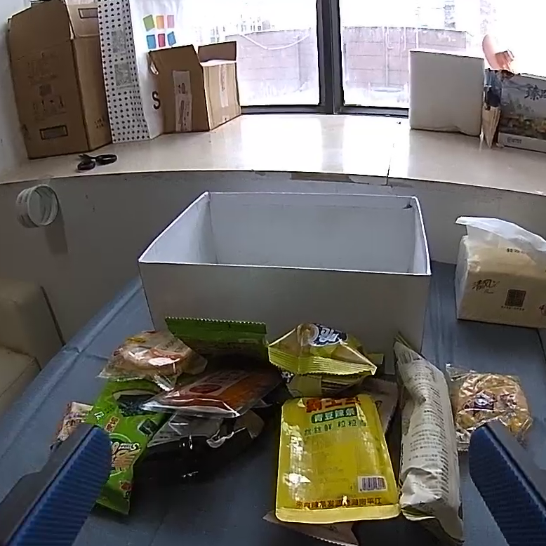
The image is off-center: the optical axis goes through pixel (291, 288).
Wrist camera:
[request] pos of the yellow pouch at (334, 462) relative to cam, x right, y down, z forward, in inches
[reply] (1.5, 4.7, 12.2)
